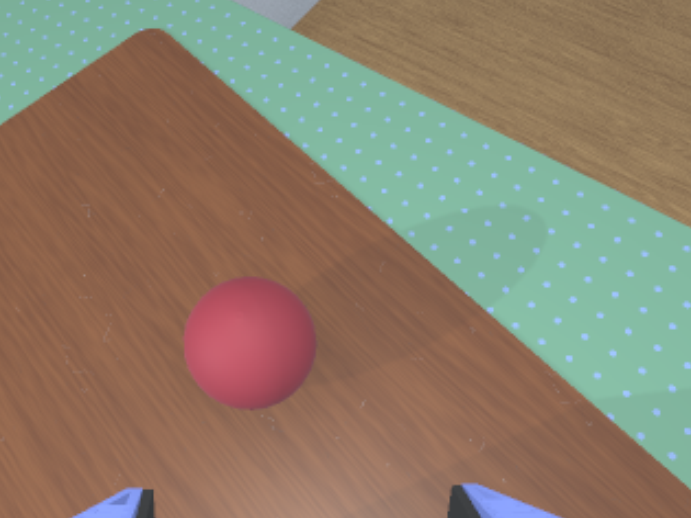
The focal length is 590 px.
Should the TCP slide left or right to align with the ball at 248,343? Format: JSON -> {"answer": "left"}
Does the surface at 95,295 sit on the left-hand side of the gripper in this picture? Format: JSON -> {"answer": true}
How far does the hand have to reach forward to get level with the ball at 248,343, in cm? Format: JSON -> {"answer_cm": 9.4}
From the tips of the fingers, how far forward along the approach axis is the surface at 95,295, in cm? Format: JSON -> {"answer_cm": 18.1}
